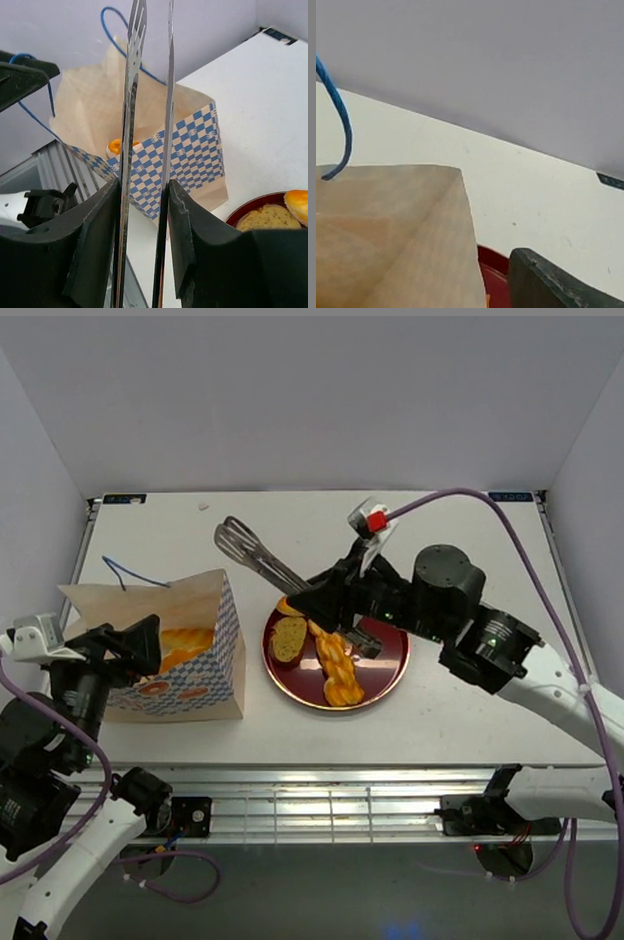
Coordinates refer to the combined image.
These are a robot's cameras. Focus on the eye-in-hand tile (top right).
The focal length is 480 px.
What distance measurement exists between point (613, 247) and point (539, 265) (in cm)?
82.8

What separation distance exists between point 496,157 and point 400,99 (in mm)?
208

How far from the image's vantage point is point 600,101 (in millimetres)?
955

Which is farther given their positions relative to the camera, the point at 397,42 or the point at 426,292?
the point at 397,42

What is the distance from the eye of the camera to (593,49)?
0.870 metres

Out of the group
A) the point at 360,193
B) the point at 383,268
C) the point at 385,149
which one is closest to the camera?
the point at 360,193

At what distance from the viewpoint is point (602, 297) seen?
10.3 centimetres

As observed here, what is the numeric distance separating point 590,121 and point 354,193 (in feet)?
2.438

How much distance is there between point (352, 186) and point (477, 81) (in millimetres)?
586

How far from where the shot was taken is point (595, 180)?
41.21 inches

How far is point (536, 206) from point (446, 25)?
0.342 m

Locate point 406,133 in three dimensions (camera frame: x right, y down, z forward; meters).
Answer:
(-0.109, -0.035, 0.818)

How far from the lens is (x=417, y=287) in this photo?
331 mm

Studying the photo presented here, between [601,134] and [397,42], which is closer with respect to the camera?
[397,42]

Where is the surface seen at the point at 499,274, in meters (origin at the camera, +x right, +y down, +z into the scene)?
(0.042, 0.173, 0.692)

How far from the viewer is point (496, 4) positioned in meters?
0.774

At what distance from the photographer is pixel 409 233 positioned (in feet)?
1.169

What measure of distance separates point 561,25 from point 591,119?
0.746 feet

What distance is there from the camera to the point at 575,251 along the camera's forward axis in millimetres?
833

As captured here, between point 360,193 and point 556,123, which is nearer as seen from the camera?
point 360,193

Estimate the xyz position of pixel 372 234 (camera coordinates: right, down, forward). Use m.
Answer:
(-0.072, 0.060, 0.349)

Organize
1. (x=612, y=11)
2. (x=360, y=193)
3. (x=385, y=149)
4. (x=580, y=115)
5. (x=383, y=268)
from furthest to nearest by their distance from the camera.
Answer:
(x=580, y=115)
(x=612, y=11)
(x=385, y=149)
(x=383, y=268)
(x=360, y=193)

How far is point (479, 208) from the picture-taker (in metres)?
0.780
